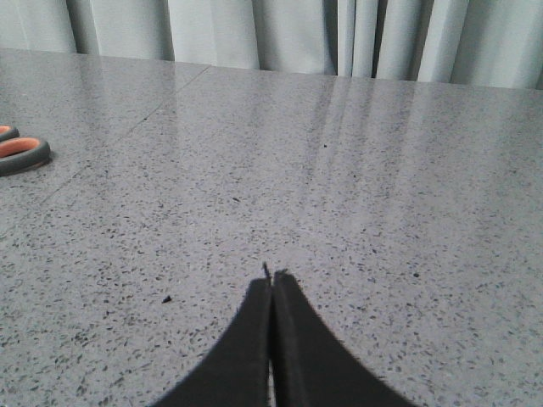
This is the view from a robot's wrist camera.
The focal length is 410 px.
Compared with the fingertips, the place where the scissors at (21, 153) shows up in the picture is higher.
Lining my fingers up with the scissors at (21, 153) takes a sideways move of 19.9 centimeters left.
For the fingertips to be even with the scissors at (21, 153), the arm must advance 22.9 centimeters.
